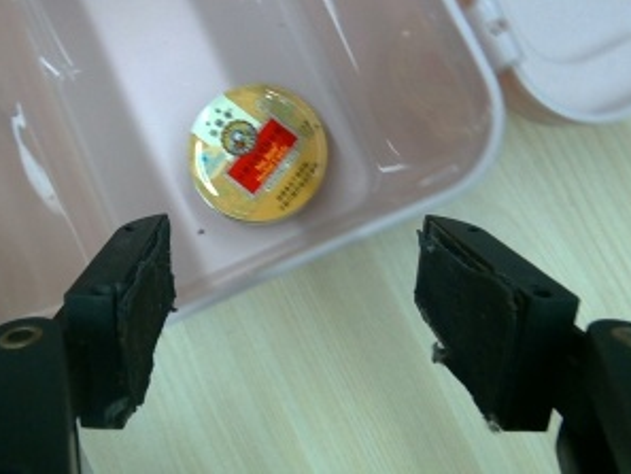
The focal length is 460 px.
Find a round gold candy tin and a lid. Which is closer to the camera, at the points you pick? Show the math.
Round gold candy tin: pixel (260, 139), depth ≈ 23.1 cm
Lid: pixel (591, 26), depth ≈ 16.0 cm
Compare the depths: 16.0 < 23.1
Closer: lid
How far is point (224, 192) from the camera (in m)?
0.229
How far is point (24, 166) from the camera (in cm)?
25.7
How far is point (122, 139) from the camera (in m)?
0.257
